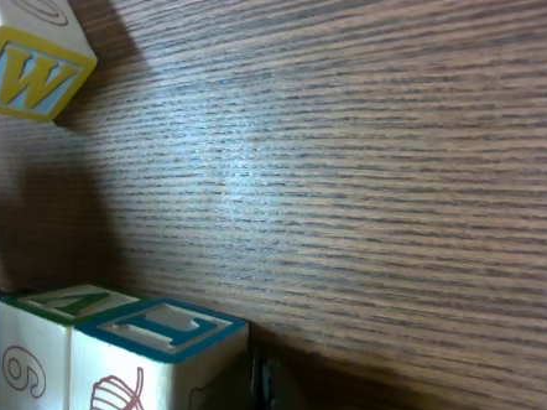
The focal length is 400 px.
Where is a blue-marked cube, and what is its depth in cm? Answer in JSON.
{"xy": [154, 351], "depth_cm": 8.1}
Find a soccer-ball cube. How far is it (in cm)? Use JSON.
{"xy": [12, 55], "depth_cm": 10.3}
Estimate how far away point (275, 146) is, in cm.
9.5
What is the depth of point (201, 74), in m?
0.104
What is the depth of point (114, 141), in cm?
12.0
